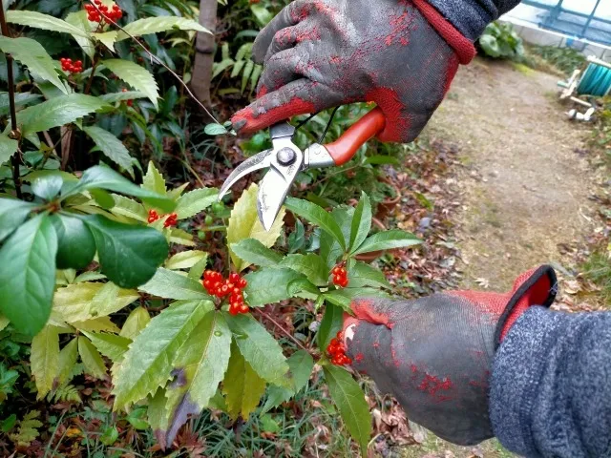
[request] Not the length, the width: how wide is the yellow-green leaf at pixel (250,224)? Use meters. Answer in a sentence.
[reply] The breadth of the yellow-green leaf at pixel (250,224) is about 0.040 meters.
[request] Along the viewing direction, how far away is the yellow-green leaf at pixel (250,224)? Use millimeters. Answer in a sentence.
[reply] The yellow-green leaf at pixel (250,224) has a depth from the camera of 523 millimeters.
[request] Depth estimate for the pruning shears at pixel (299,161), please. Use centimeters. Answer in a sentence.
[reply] The pruning shears at pixel (299,161) lies at roughly 50.9 centimeters from the camera.
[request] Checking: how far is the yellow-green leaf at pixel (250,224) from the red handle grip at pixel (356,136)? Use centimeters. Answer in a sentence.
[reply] The straight-line distance between the yellow-green leaf at pixel (250,224) and the red handle grip at pixel (356,136) is 10.8 centimeters.
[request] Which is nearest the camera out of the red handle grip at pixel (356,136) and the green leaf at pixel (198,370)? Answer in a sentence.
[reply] Of the green leaf at pixel (198,370) and the red handle grip at pixel (356,136), the one nearer the lens is the green leaf.
